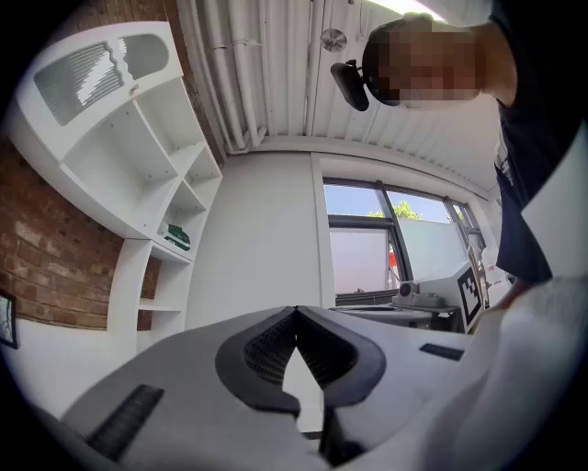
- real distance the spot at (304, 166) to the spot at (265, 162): 1.6 ft
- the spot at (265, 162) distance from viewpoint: 5.2 ft
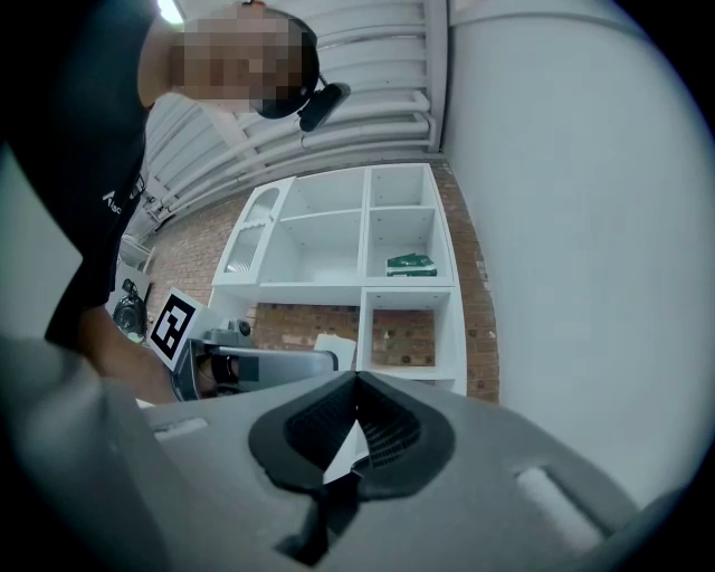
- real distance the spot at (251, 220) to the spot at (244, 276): 1.1 ft
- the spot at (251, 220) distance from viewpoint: 2.6 ft
